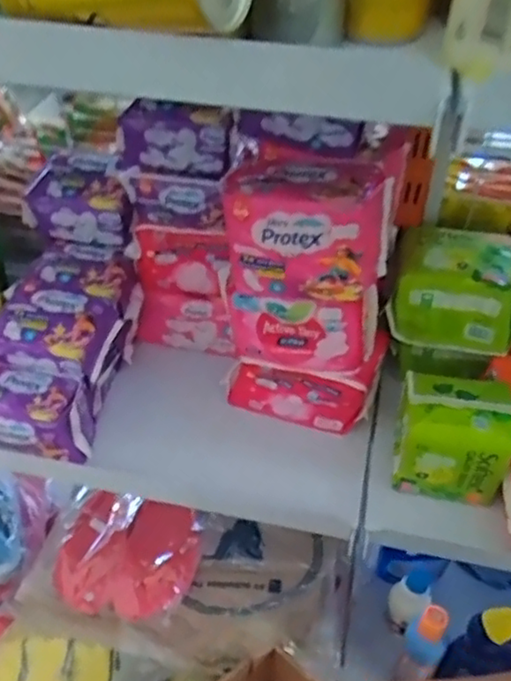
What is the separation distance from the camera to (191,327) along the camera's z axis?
2.461ft

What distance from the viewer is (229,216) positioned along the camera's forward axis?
56.1 cm

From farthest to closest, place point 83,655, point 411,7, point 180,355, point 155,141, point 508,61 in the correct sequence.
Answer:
point 83,655
point 180,355
point 155,141
point 411,7
point 508,61

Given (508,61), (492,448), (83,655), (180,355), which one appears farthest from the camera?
(83,655)

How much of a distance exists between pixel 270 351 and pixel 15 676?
0.842 meters

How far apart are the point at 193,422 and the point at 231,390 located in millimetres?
55

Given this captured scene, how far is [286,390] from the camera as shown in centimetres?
66.0

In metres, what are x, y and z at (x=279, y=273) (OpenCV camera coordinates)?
(0.021, -0.058, 0.575)

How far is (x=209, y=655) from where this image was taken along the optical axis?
2.513 ft

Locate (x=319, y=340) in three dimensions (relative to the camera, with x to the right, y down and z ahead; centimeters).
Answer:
(5.9, 0.1, 61.2)

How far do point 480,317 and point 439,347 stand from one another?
0.054 meters

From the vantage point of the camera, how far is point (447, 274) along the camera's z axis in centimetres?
61.2

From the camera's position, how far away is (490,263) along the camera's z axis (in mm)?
620

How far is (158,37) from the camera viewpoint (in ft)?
1.115

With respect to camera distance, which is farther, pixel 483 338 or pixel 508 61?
pixel 483 338

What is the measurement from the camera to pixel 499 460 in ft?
1.818

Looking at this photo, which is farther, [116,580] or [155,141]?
[116,580]

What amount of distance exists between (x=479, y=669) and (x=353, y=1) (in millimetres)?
702

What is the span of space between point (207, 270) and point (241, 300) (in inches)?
4.01

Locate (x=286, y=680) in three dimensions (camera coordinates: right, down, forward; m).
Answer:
(0.035, 0.382, 0.720)

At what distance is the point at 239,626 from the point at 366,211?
1.693 feet

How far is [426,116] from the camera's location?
1.080 ft

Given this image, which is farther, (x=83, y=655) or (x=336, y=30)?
(x=83, y=655)
